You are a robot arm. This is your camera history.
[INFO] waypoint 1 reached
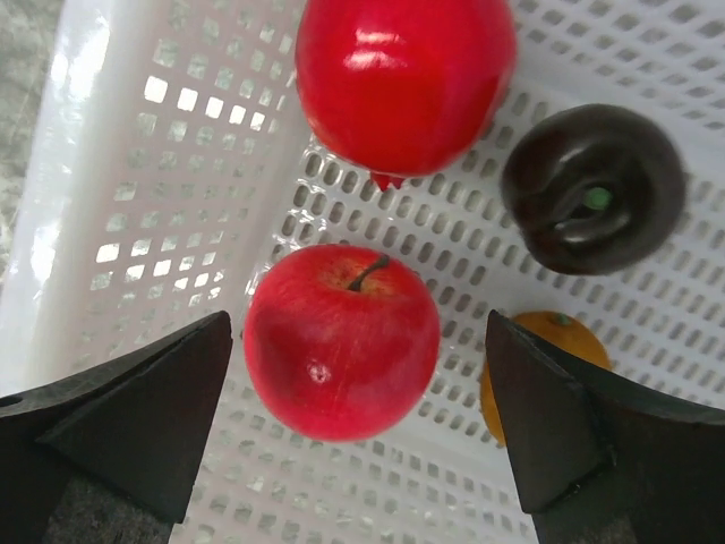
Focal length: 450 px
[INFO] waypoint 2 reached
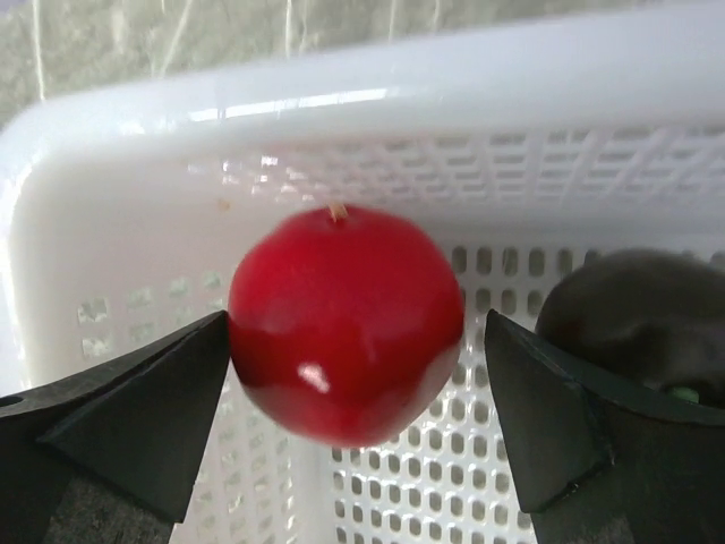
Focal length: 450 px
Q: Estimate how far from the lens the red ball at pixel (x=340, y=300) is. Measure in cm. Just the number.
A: 11.7
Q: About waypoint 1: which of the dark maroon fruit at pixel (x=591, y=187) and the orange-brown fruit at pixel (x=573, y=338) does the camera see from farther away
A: orange-brown fruit
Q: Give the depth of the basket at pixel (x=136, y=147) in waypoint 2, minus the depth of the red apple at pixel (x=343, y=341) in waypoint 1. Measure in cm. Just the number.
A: -5.4
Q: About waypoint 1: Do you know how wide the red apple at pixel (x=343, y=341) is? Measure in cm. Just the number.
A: 7.3
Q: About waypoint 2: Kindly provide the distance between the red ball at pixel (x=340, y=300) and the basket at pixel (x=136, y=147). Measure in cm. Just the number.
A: 5.9
